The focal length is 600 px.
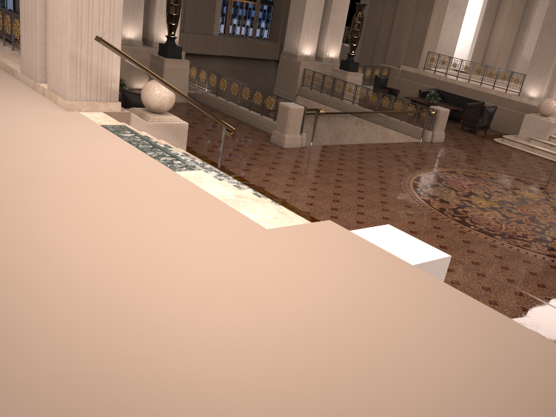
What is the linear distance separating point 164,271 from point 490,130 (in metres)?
16.2

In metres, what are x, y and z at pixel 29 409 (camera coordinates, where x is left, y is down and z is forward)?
(1.12, 0.91, 2.67)

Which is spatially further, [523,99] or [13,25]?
[523,99]

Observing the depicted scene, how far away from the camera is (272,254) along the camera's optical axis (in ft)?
15.6

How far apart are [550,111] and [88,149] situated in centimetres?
1379

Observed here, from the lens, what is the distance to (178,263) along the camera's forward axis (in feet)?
14.2

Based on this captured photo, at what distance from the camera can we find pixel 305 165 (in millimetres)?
11173

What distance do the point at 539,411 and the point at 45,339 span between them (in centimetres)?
276

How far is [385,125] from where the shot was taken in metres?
16.1

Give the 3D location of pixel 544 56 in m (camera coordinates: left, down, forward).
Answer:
(-7.54, -4.26, 17.51)

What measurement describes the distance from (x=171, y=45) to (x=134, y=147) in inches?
315

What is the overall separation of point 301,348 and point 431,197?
758 cm

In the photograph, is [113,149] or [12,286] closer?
[12,286]

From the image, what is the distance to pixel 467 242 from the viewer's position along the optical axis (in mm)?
8684

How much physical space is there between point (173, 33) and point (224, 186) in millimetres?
9072

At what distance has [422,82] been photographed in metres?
20.7

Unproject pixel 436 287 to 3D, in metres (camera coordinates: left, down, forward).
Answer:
(-1.24, 0.61, 4.66)

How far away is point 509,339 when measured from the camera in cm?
404

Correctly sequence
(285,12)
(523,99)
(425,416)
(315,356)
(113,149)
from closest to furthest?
(425,416)
(315,356)
(113,149)
(523,99)
(285,12)

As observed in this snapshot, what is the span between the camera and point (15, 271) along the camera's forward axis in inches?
151

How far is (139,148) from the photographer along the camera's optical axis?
6917 millimetres

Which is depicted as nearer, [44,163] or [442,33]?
[44,163]

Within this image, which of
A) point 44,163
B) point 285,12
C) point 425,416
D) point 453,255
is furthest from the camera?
point 285,12
